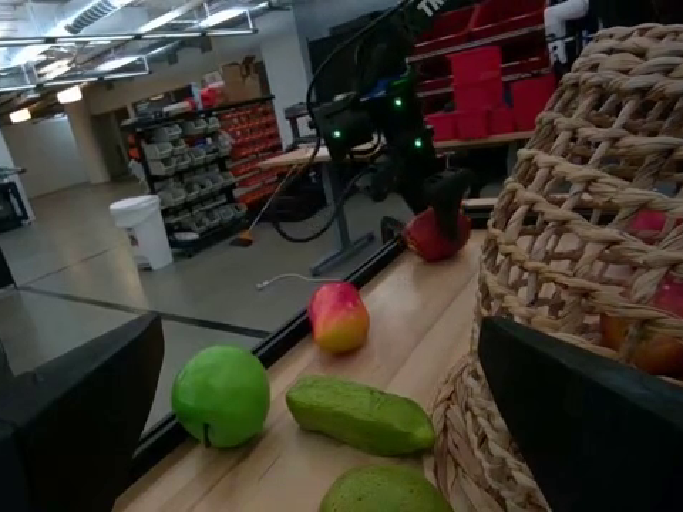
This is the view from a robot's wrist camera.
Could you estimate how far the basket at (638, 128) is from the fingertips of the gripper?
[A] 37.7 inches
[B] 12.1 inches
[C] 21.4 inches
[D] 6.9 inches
[D]
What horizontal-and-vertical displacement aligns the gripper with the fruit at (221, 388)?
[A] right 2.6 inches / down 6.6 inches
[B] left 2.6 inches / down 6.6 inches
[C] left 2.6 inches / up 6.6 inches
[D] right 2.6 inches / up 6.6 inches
[B]
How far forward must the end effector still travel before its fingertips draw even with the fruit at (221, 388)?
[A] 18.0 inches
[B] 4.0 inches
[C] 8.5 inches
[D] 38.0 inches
[C]
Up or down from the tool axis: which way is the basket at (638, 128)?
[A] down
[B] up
[B]
